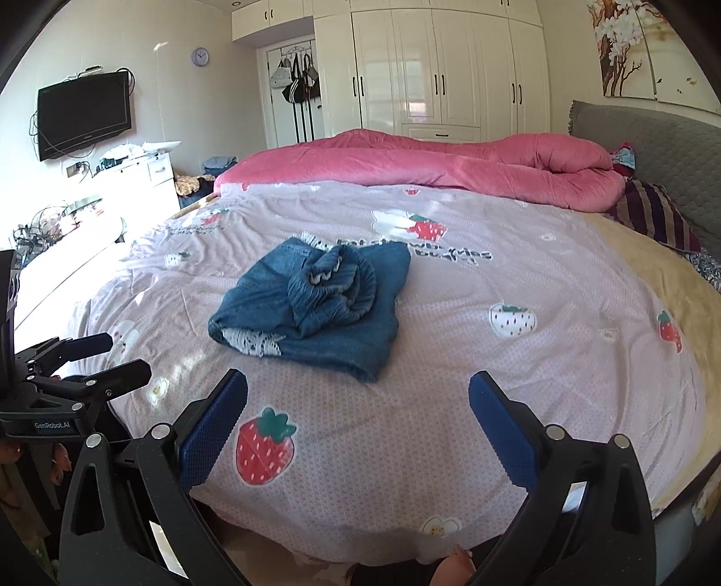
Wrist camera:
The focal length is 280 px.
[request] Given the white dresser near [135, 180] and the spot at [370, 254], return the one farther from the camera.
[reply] white dresser near [135, 180]
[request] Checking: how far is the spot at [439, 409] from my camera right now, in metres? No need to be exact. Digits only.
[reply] 0.20
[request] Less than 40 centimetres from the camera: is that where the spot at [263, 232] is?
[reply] no
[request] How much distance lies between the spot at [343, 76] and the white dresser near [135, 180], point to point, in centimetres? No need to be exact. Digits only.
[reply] 214
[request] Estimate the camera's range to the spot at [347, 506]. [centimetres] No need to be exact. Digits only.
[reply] 16
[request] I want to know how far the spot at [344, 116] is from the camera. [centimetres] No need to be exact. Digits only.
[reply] 240
